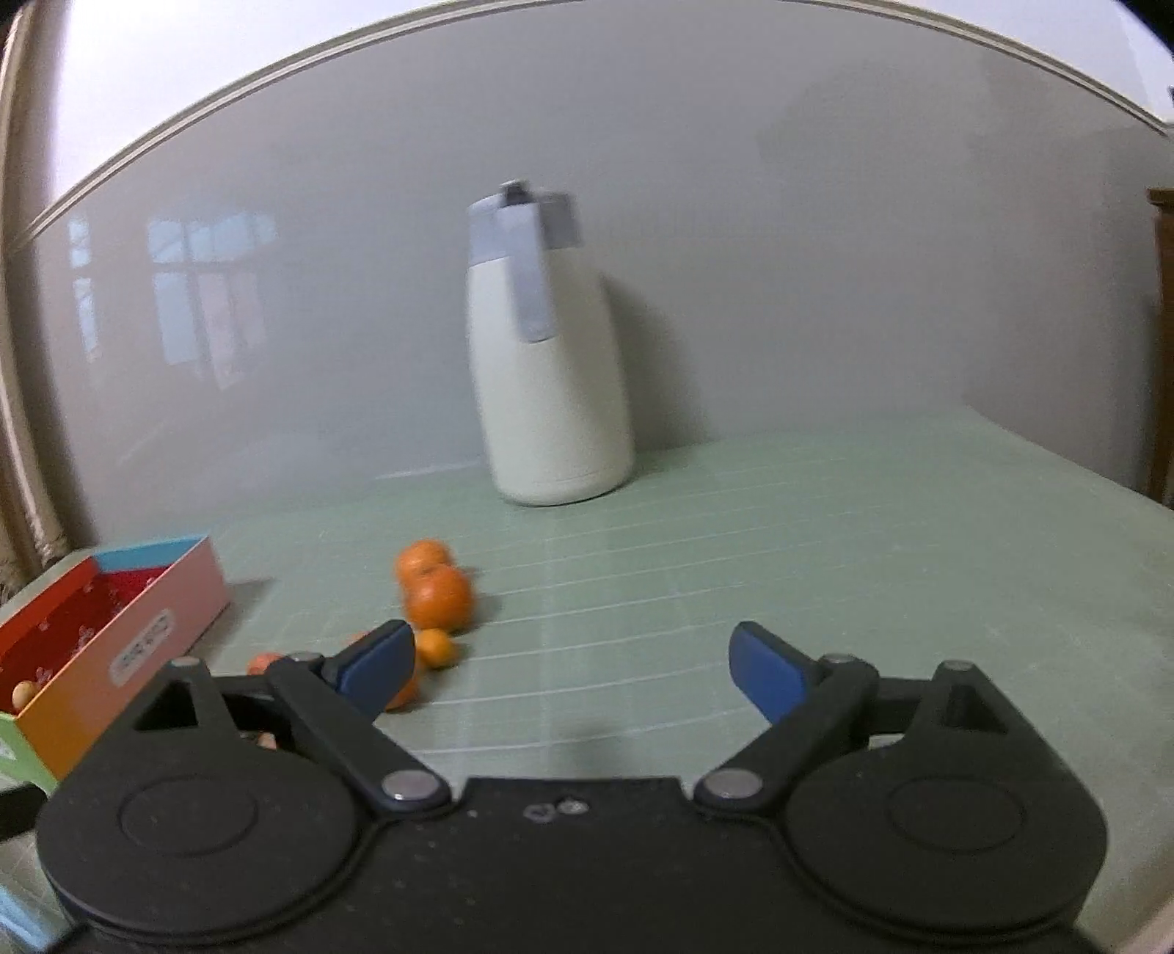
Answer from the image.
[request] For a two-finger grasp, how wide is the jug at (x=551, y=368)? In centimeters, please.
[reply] 12.3 centimeters
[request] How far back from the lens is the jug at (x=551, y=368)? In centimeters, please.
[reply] 41.2 centimeters
